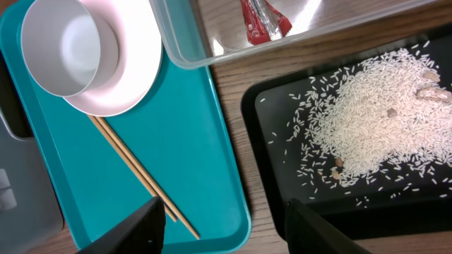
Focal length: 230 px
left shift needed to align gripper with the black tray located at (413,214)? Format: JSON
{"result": false}
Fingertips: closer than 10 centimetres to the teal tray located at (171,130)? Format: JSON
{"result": false}
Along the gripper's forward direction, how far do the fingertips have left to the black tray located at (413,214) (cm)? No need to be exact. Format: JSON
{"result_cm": 12}
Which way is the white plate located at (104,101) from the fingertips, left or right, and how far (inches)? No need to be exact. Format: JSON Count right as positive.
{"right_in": -7}
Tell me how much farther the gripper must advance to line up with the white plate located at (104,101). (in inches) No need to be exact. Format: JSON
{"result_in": 9}
